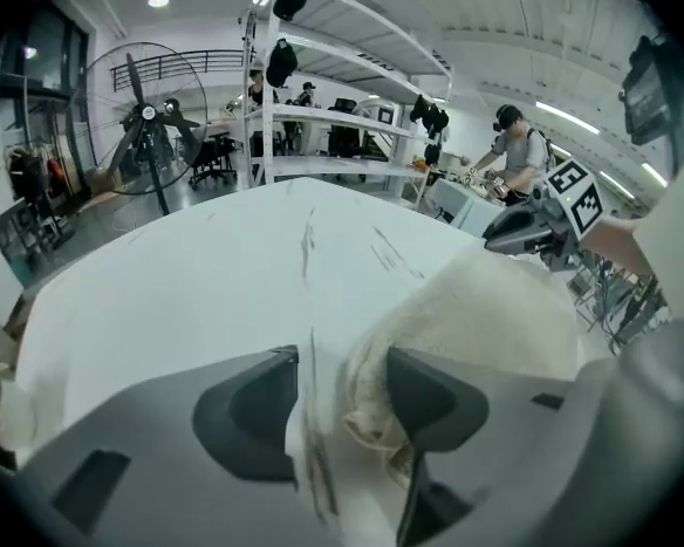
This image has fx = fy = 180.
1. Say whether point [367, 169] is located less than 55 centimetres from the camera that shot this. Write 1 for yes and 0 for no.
0
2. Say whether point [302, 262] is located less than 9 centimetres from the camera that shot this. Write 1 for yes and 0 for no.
0
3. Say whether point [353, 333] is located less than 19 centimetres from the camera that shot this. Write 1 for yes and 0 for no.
1
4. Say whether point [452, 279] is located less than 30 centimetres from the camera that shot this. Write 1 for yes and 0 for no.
1
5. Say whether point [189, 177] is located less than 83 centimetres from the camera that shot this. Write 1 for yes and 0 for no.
0
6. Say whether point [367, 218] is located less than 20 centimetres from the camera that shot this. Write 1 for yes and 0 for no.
0
